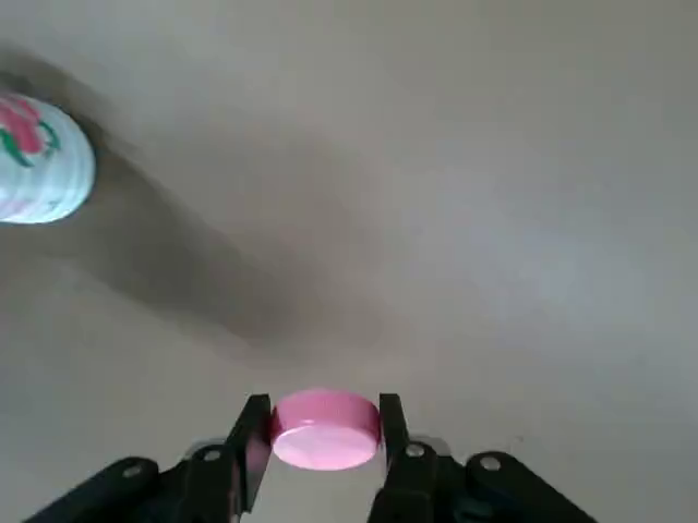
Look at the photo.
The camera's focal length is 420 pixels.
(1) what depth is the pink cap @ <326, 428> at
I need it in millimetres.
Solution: The pink cap @ <326, 428> appears at a camera distance of 138 mm.
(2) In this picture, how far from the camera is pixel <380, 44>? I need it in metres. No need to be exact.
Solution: Pixel <380, 44> lies at roughly 0.22 m from the camera.
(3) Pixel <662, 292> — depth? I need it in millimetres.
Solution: From the viewpoint of this photo, pixel <662, 292> is 236 mm away.
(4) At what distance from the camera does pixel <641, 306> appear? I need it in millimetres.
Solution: Pixel <641, 306> sits 238 mm from the camera.
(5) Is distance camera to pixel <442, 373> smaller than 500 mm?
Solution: yes
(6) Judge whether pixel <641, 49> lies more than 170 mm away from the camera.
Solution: yes
